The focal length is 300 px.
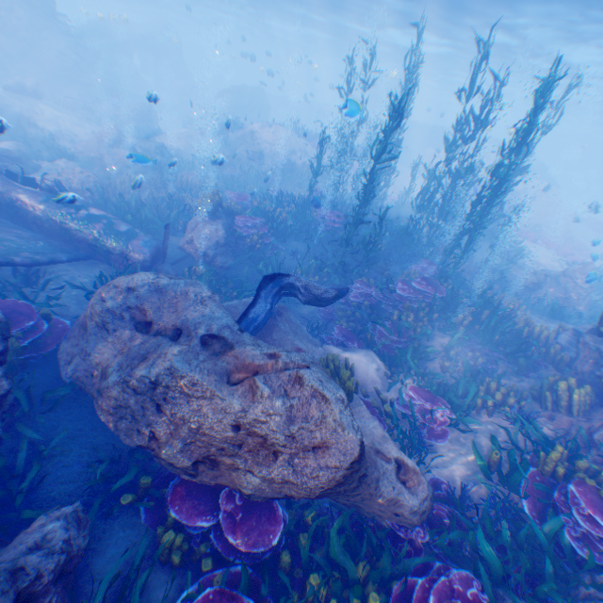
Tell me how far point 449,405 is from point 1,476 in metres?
8.30

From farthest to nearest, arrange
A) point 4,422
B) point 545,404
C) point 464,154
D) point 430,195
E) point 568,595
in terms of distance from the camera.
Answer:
point 430,195, point 464,154, point 545,404, point 4,422, point 568,595

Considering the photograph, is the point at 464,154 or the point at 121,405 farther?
the point at 464,154

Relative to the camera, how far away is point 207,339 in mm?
5102

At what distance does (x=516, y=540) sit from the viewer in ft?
15.2

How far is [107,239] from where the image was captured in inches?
353

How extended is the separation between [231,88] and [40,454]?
37.1 meters

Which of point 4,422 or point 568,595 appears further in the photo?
point 4,422

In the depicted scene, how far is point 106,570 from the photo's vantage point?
3980mm

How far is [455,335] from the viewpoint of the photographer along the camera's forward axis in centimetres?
811

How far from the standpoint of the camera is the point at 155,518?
15.4 feet

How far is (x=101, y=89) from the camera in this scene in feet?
87.5

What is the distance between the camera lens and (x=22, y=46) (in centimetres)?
2177

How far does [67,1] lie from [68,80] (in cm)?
6689

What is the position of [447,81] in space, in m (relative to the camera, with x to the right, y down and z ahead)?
(22.13, -33.45, 45.84)

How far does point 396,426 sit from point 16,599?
231 inches

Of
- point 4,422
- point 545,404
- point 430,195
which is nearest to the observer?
point 4,422

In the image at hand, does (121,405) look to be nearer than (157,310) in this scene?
Yes

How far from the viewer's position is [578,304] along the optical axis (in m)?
14.3

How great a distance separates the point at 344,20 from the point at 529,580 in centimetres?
3943

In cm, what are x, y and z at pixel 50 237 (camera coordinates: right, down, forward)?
(-766, -194, 920)

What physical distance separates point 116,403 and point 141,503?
155cm

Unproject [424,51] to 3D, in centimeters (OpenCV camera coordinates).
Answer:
(1325, -2696, 3250)
